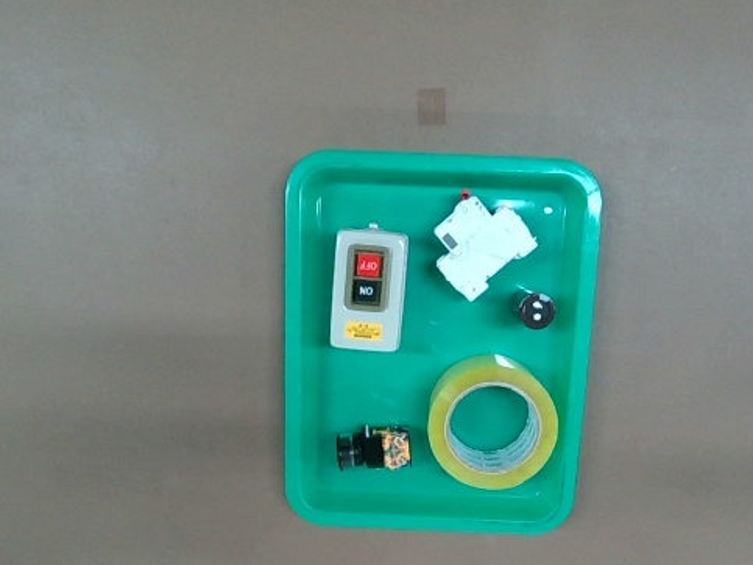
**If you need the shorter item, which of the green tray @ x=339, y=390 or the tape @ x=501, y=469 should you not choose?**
the green tray

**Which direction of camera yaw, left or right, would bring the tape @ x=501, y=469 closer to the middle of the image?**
right

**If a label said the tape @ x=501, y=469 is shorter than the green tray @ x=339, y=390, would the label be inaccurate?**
no

